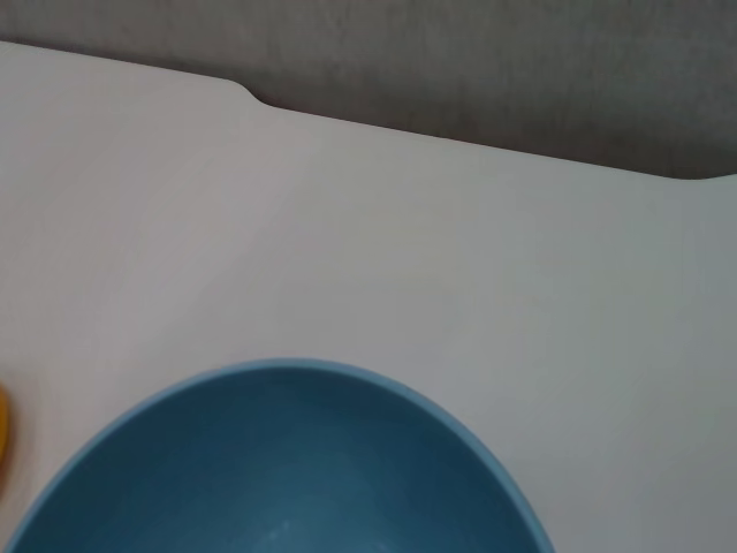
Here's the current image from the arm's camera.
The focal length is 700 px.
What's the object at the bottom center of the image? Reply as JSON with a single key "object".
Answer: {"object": "bowl"}
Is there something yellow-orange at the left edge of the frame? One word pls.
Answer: Yes
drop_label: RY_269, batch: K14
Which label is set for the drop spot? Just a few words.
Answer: Drop label RY_269
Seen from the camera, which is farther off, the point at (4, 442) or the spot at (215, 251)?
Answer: spot at (215, 251)
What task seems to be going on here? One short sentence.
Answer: Unclear from this frame, but it may be a tabletop pick-and-place task involving the blue bowl.
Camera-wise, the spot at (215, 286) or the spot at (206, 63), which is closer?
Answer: spot at (215, 286)
